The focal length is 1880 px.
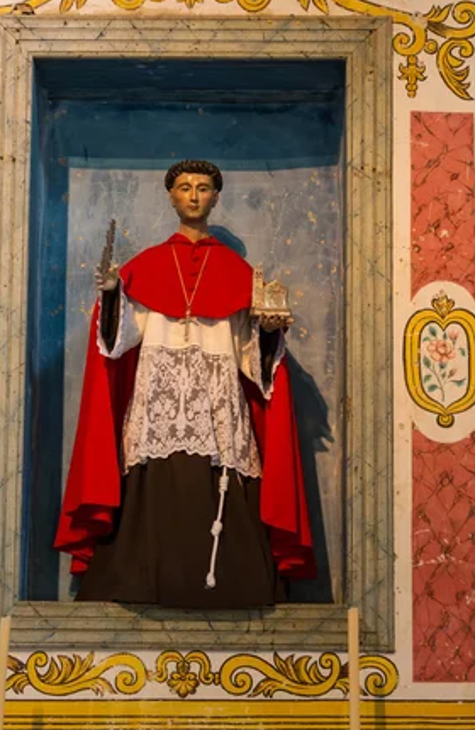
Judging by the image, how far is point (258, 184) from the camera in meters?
6.12

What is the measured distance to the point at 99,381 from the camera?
5.61 m

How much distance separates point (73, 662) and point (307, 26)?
6.66 feet

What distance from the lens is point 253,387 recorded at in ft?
18.9

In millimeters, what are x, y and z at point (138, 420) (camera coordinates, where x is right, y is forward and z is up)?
(-295, 5575, -164)

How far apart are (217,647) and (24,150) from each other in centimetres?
159

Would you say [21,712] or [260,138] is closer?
[21,712]

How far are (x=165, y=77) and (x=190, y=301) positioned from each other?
748mm

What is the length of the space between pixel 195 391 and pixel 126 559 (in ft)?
1.77

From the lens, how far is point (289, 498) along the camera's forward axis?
18.0 feet

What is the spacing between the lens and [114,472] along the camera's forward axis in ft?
18.0

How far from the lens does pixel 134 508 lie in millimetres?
5515

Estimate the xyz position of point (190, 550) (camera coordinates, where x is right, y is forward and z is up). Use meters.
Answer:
(-0.14, 5.43, -0.54)

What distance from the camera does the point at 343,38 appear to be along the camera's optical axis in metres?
5.70

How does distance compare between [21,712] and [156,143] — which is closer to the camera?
[21,712]

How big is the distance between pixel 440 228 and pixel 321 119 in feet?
2.36

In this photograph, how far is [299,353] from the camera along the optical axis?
234 inches

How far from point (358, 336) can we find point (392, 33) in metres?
0.95

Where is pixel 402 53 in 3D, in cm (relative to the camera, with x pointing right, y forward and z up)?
(50, 571, 94)

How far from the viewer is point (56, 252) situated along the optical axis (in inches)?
237
